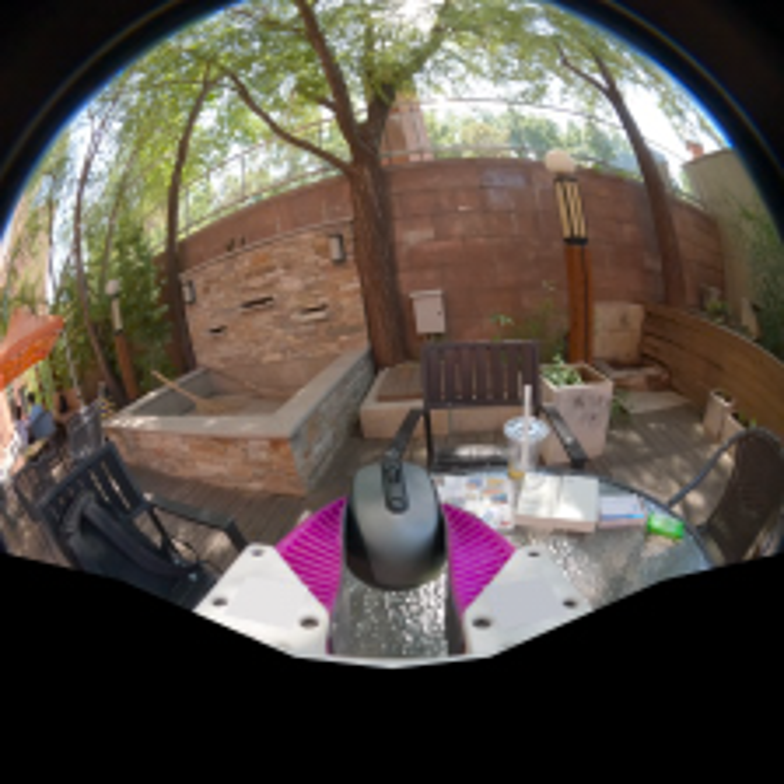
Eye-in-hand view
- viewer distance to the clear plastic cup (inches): 22.4
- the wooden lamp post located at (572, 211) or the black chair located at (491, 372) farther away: wooden lamp post
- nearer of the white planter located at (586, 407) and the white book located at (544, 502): white book
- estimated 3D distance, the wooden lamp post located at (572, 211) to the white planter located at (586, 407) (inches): 53.2
